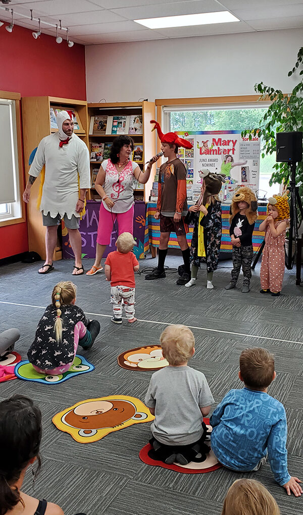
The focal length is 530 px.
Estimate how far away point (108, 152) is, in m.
7.199
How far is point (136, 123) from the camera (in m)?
6.977
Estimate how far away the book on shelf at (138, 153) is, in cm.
702.0
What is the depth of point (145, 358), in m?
3.535
